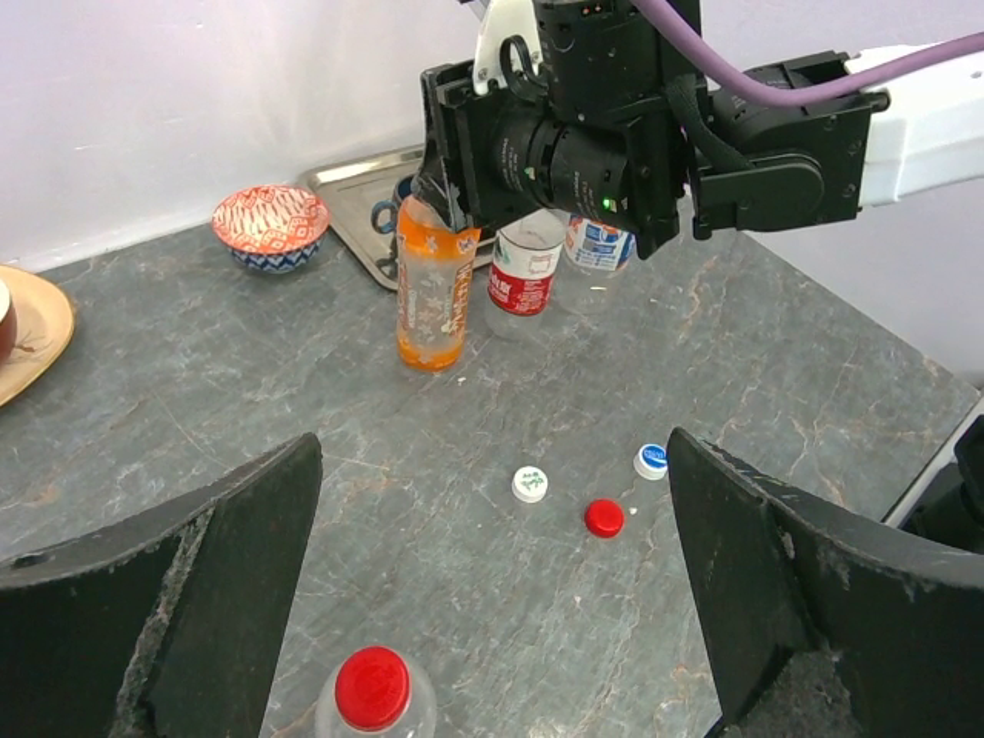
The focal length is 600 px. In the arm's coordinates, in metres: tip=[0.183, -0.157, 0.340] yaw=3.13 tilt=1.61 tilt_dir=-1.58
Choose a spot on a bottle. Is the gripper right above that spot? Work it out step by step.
Bottle: pixel (435, 254)
Going straight down, the gripper lands at: (437, 703)
Gap right in the image: about -0.026 m
Gap up in the image: about 0.303 m
Image right, in the arm's axes = (cos(yaw), sin(yaw)) = (cos(3.13), sin(3.13)) = (-1.000, 0.012)
Image up, in the arm's axes = (-sin(yaw), cos(yaw)) = (-0.012, -1.000)
Move = gap right * image right + gap up * image up = -0.026 * (-1.000, 0.012) + 0.303 * (-0.012, -1.000) = (0.022, -0.303) m
New position = tip + move = (0.183, -0.157) + (0.022, -0.303) = (0.205, -0.460) m
Distance to move = sqrt(0.022^2 + (-0.303)^2) = 0.304 m
Lined up (within 0.02 m)? 0.304 >= 0.02, so no
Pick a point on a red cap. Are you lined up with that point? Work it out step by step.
Red cap: pixel (374, 677)
Going straight down, the gripper lands at: (437, 703)
Gap right in the image: about -0.032 m
Gap up in the image: about -0.011 m, after correcting for the viewing angle (in raw pixels, the point is above the landing spot)
Image right, in the arm's axes = (cos(yaw), sin(yaw)) = (cos(3.13), sin(3.13)) = (-1.000, 0.012)
Image up, in the arm's axes = (-sin(yaw), cos(yaw)) = (-0.012, -1.000)
Move = gap right * image right + gap up * image up = -0.032 * (-1.000, 0.012) + (-0.011) * (-0.012, -1.000) = (0.032, 0.011) m
New position = tip + move = (0.183, -0.157) + (0.032, 0.011) = (0.215, -0.146) m
Distance to move = sqrt(0.032^2 + 0.011^2) = 0.034 m
Lined up (within 0.02 m)? 0.034 >= 0.02, so no
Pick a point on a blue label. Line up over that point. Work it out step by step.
Blue label: pixel (654, 454)
Going straight down, the gripper lands at: (437, 703)
Gap right in the image: about 0.186 m
Gap up in the image: about 0.226 m
Image right, in the arm's axes = (cos(yaw), sin(yaw)) = (cos(3.13), sin(3.13)) = (-1.000, 0.012)
Image up, in the arm's axes = (-sin(yaw), cos(yaw)) = (-0.012, -1.000)
Move = gap right * image right + gap up * image up = 0.186 * (-1.000, 0.012) + 0.226 * (-0.012, -1.000) = (-0.189, -0.224) m
New position = tip + move = (0.183, -0.157) + (-0.189, -0.224) = (-0.006, -0.381) m
Distance to move = sqrt((-0.189)^2 + (-0.224)^2) = 0.293 m
Already lined up (within 0.02 m)? 0.293 >= 0.02, so no
